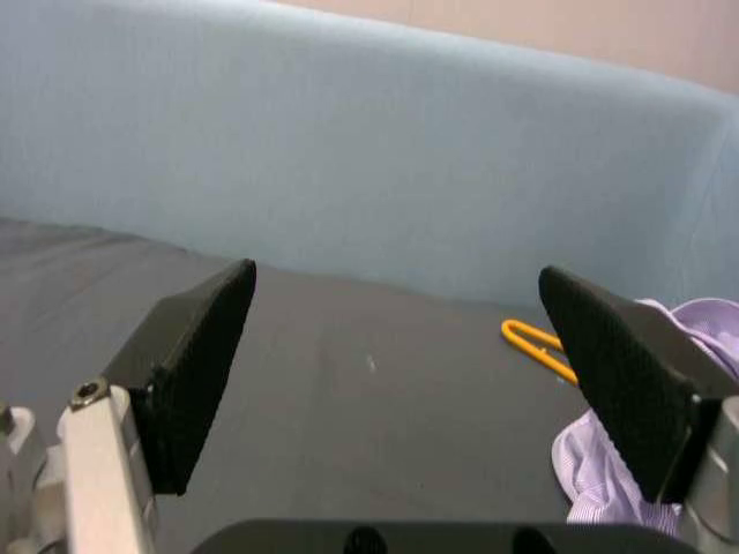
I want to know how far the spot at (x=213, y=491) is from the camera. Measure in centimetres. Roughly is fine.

32 centimetres.

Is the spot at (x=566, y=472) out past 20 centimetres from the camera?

Yep.

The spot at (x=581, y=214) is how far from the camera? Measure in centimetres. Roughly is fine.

72 centimetres.

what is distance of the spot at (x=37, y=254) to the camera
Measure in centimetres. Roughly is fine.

61 centimetres.

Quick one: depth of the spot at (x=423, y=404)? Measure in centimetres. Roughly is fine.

43 centimetres.

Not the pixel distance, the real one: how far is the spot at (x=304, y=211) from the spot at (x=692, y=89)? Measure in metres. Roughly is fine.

0.73 metres.

